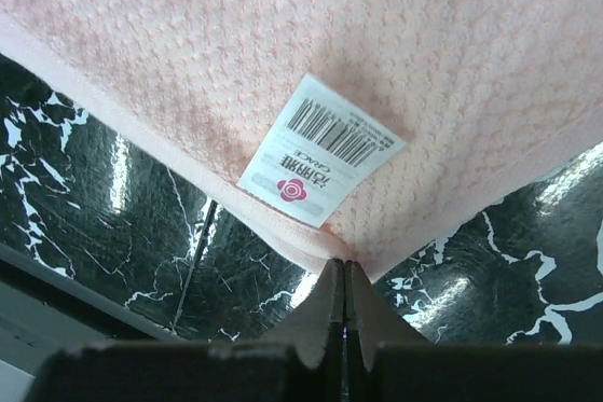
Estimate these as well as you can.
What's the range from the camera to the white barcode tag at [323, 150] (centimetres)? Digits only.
12.1
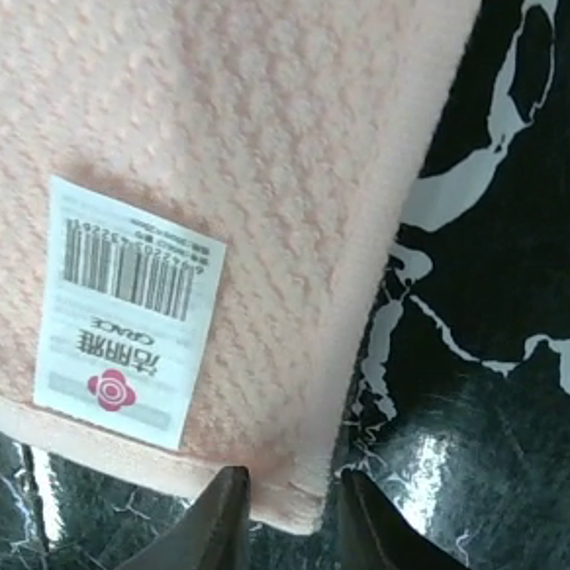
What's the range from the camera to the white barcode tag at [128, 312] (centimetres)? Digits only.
13.6
